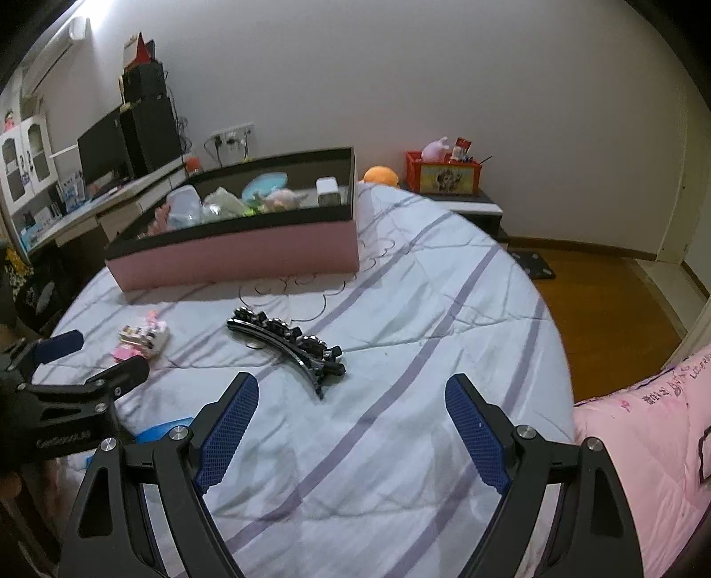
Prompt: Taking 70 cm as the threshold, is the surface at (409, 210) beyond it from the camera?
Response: no

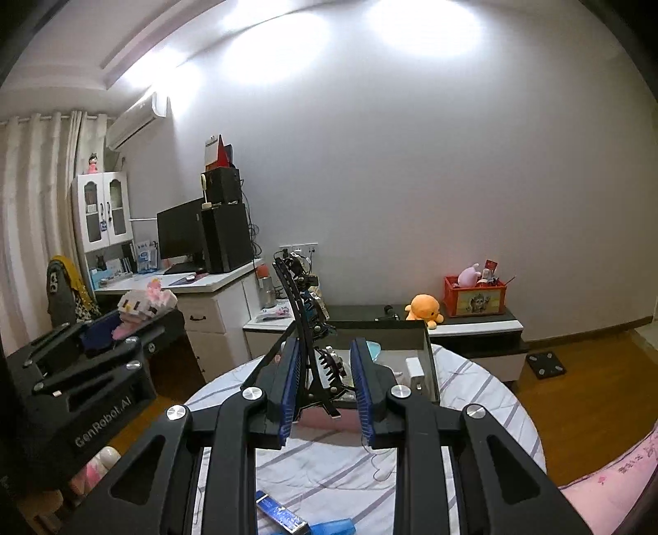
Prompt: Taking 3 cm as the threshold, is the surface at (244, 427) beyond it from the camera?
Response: yes

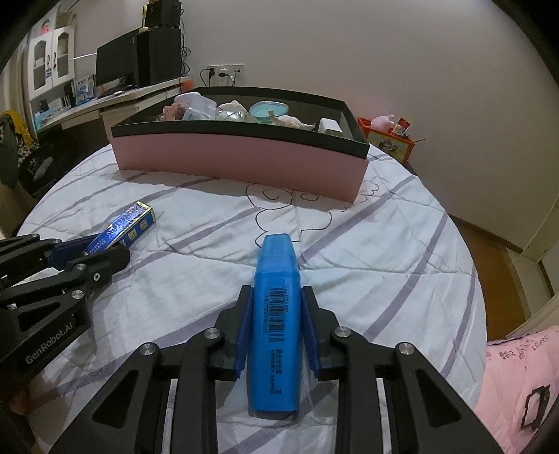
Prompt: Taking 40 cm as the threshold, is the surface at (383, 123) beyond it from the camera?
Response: yes

